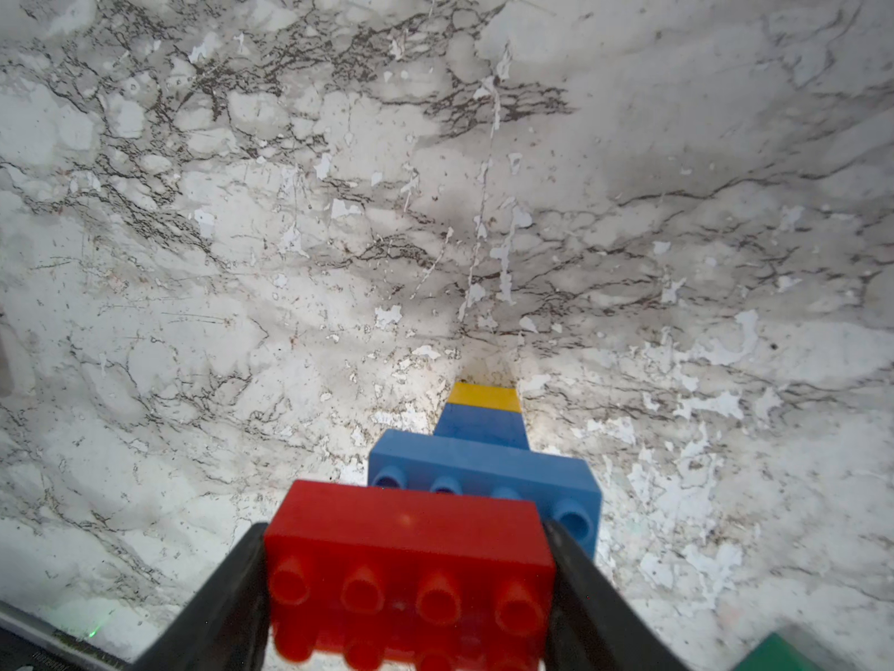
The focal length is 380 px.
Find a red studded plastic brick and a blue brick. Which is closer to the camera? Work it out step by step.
Red studded plastic brick: at (408, 576), depth ≈ 7.0 cm
Blue brick: at (412, 459), depth ≈ 10.3 cm
Comparison: 7.0 < 10.3
Answer: red studded plastic brick
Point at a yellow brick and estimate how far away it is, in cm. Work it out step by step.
Position in the image: (467, 395)
Edge pixels: (451, 391), (518, 401)
Span in pixels = √((518 - 451)² + (401 - 391)²) = 68 px
Actual span ≈ 3.1 cm
Distance = focal length · actual span / span in pixels = 380 · 3.1 / 68 = 17.3 cm
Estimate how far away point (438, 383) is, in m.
0.202
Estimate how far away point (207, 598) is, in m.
0.060
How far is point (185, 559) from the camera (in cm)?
25.8
